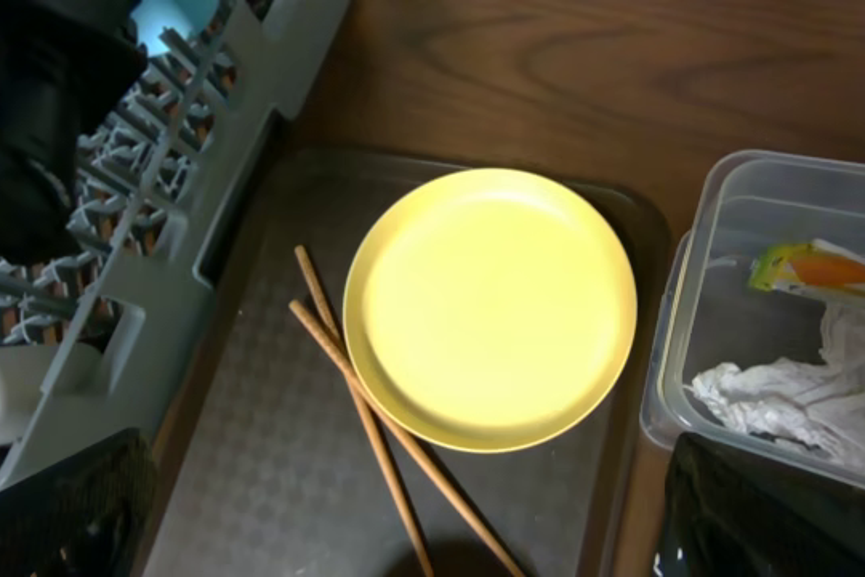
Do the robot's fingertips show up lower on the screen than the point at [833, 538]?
no
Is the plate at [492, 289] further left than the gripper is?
no
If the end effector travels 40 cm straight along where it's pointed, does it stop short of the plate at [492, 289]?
no
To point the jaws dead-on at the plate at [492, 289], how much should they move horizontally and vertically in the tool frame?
right 5.8 cm, then down 7.6 cm
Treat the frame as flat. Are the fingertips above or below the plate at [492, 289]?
below
